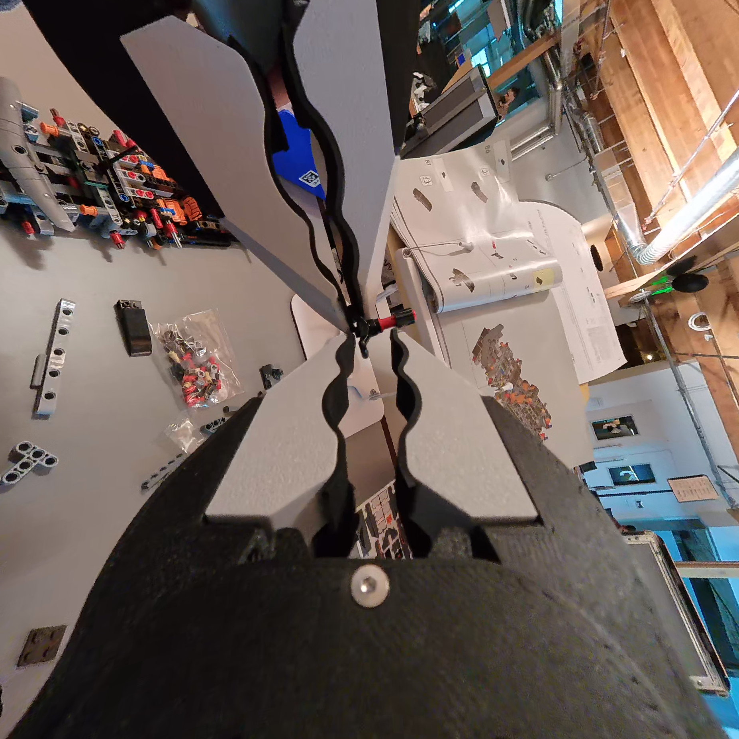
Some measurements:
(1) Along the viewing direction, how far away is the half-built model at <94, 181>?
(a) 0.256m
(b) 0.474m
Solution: a
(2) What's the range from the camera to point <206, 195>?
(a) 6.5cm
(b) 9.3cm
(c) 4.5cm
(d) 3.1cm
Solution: b
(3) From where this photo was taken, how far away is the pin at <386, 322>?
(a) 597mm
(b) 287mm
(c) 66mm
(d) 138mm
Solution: d
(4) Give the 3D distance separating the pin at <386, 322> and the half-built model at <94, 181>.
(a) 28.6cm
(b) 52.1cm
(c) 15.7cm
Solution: a
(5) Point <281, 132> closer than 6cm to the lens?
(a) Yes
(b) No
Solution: b
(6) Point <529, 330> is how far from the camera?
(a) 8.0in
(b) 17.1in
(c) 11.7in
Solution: b
